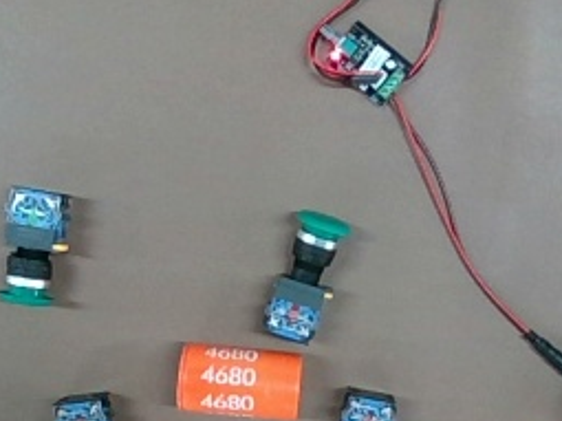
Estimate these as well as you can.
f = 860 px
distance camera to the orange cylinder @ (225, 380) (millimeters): 564
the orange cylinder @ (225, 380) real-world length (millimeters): 80
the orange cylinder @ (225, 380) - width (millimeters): 45
